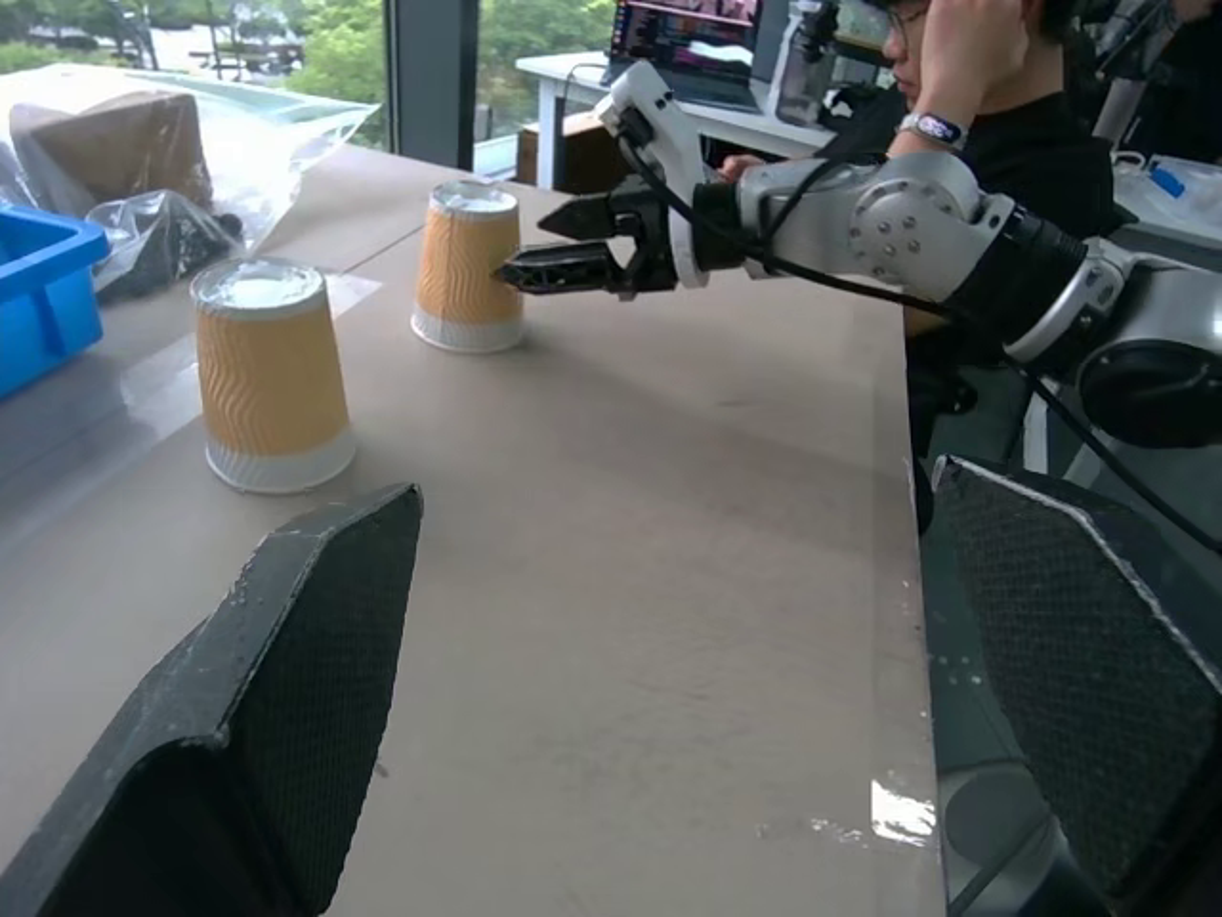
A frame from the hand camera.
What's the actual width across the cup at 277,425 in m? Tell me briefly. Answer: The span of the cup at 277,425 from edge to edge is 0.05 meters.
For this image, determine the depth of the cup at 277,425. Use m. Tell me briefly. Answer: Relative to the camera, the cup at 277,425 sits at a depth of 0.32 meters.
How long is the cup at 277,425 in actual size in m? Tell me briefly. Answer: The actual length of the cup at 277,425 is close to 0.10 meters.
